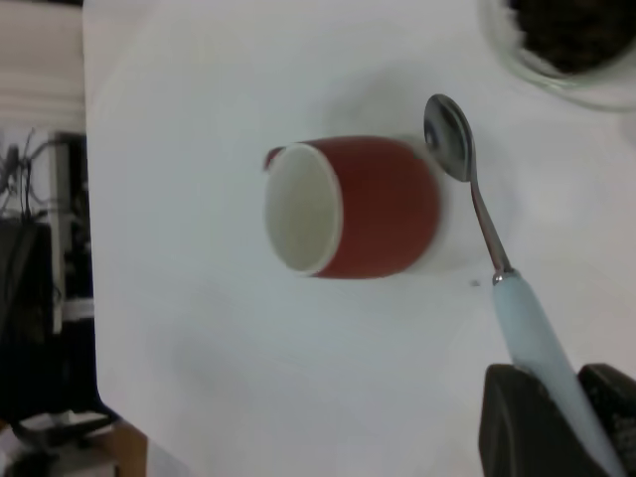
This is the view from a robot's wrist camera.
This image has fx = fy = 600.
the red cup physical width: 0.11 m.
